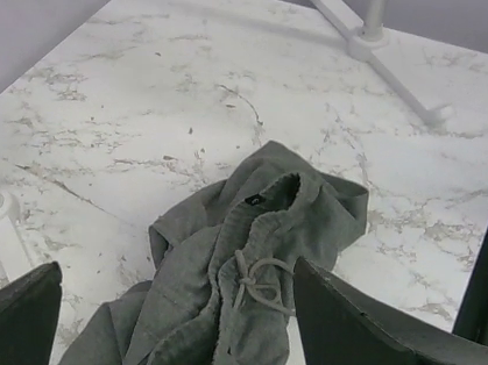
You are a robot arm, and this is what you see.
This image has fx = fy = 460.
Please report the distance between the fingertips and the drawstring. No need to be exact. 31 centimeters
